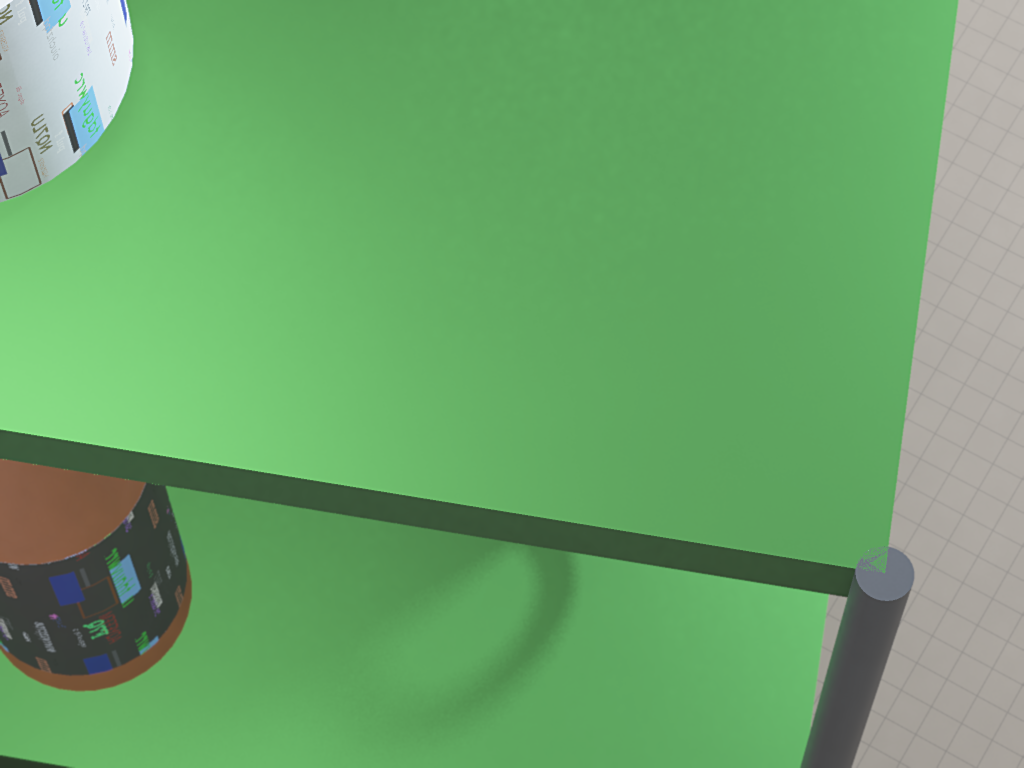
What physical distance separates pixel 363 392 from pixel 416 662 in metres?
0.26

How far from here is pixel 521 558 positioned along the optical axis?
89.7cm

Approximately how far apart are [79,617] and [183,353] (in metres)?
0.21

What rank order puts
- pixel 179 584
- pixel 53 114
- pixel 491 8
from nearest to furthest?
pixel 53 114, pixel 491 8, pixel 179 584

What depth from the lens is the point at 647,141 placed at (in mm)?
663

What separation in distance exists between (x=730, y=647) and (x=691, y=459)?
0.27m

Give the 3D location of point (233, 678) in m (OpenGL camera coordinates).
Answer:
(-0.091, -0.096, -0.878)

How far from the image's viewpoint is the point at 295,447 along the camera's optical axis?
0.63 metres

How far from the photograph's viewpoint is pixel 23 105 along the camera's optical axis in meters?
0.62

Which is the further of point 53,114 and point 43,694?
point 43,694

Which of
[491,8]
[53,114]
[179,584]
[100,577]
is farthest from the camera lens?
[179,584]

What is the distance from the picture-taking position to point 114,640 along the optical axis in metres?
0.84

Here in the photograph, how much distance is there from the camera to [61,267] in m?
0.65

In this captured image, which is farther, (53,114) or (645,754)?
(645,754)

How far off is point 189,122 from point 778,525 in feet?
0.59

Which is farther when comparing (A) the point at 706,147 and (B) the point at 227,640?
(B) the point at 227,640

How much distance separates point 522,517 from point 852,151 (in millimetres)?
127

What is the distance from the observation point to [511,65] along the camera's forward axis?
2.209ft

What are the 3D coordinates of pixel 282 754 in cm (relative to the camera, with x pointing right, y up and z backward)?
(-7.4, -11.9, -86.7)

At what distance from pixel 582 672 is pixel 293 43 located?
28.1cm

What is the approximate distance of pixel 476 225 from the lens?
653mm

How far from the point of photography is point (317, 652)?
0.88 m

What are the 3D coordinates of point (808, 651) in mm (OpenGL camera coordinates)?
(97, -88, -881)
